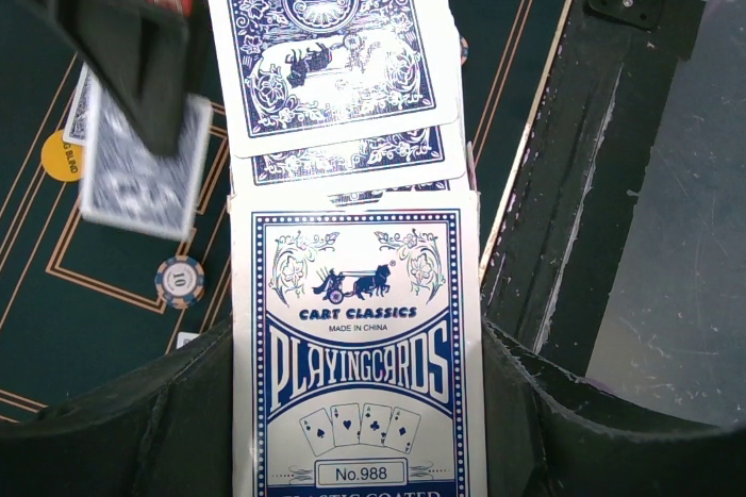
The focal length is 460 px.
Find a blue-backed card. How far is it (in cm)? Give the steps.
Pixel: (333, 50)
Edge pixels: (220, 73), (446, 39)
Apparent span = √((446 − 220)² + (73 − 39)²) = 229 px
Physical span ≈ 6.4 cm
Distance from the camera = focal length × physical span ÷ apparent span = 460 × 6.4 ÷ 229 = 12.9 cm
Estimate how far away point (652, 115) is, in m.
0.433
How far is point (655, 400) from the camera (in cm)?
39.8
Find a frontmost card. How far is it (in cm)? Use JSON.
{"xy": [405, 435], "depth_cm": 3.2}
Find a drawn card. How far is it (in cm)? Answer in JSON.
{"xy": [377, 412], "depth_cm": 7.2}
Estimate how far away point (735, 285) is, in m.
0.415
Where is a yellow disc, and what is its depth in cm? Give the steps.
Pixel: (61, 153)
Edge pixels: (62, 130), (62, 181)
Apparent span = 181 − 130 = 51 px
Physical span ≈ 4.5 cm
Distance from the camera = focal length × physical span ÷ apparent span = 460 × 4.5 ÷ 51 = 40.6 cm
